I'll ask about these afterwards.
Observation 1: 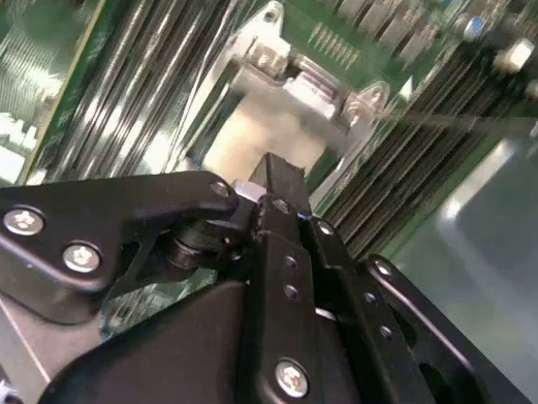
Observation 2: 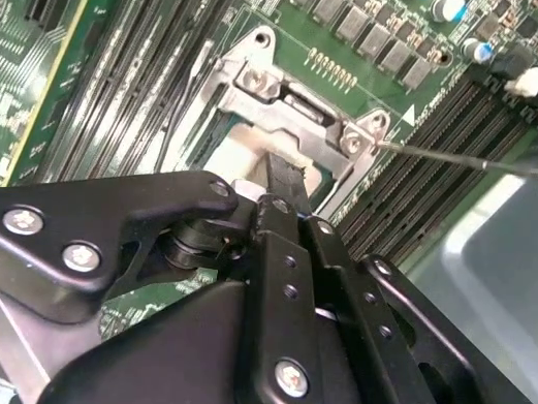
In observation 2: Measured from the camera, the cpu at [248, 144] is 15.8 centimetres away.
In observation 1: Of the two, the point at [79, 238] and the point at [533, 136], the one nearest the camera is the point at [79, 238].
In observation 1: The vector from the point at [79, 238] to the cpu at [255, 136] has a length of 11.4 centimetres.
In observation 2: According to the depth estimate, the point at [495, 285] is 16.6 centimetres from the camera.
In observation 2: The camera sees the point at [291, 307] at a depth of 7.8 centimetres.
